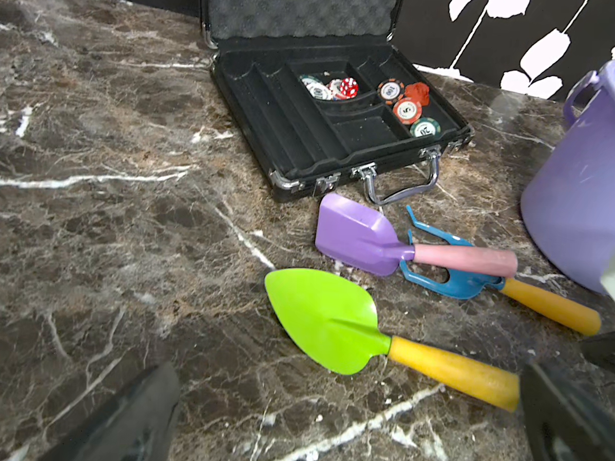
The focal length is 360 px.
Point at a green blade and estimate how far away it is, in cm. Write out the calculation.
Position in the image: (325, 309)
Opposite edges: (290, 337), (364, 290)
Apparent size = sqrt((364 - 290)^2 + (337 - 290)^2) = 88 px
Actual size: about 7.2 cm
Depth = focal length * actual size / apparent size = 360 * 7.2 / 88 = 29.5 cm
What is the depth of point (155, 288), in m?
0.268
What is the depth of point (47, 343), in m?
0.228
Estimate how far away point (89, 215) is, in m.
0.288
